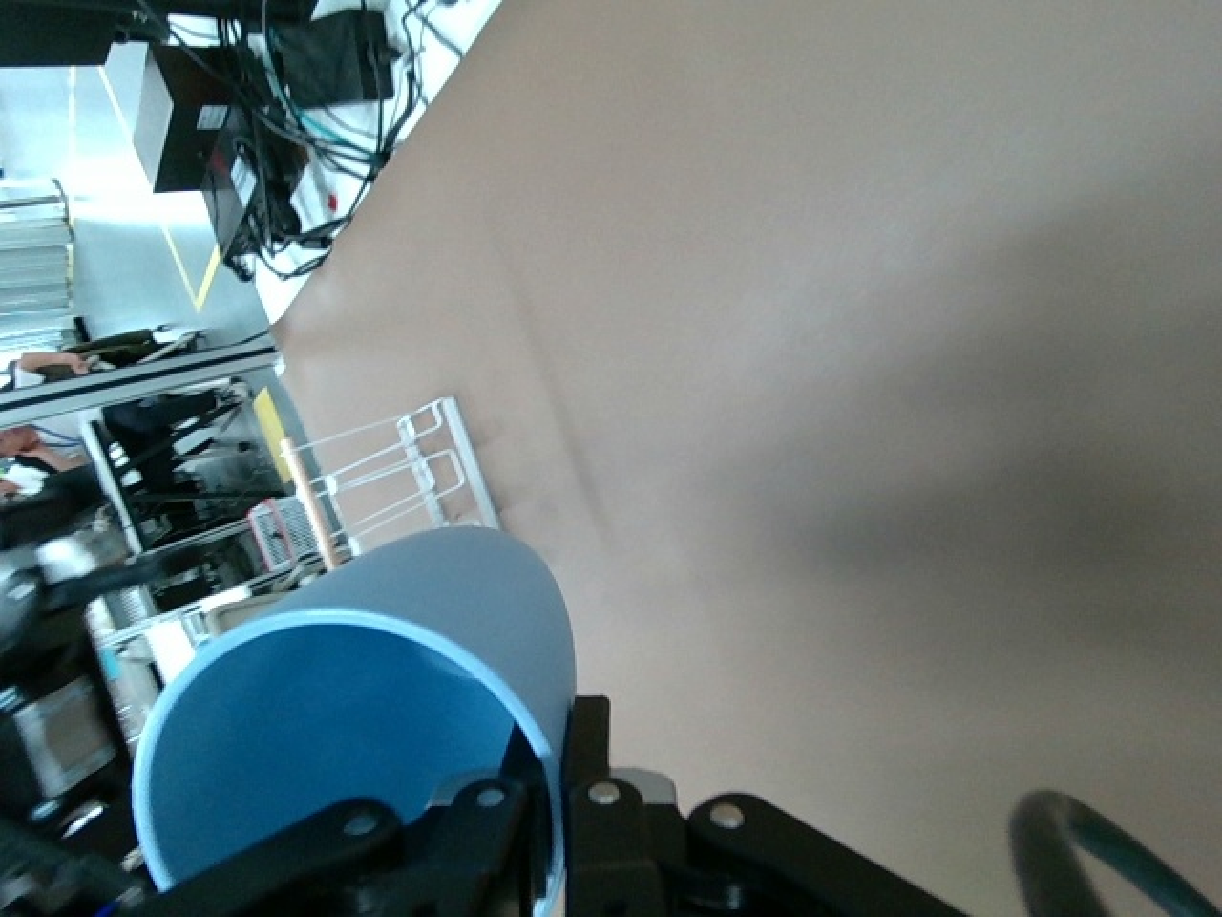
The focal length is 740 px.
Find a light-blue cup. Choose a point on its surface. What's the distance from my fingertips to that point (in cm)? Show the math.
Where the fingertips would meet: at (567, 730), depth ≈ 16.4 cm
Light-blue cup: at (384, 682), depth ≈ 21.3 cm
Ahead = object depth - fingertip depth = 21.3 - 16.4 = 4.9 cm
Right of the fingertips ≈ -5.6 cm
Down from the fingertips ≈ 0.4 cm
Straight-line distance = √(ahead² + right² + down²) = √(4.9² + (-5.6)² + 0.4²) = 7.5 cm
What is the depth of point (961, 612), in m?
0.46
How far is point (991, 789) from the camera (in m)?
0.48
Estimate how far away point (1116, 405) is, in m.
0.37
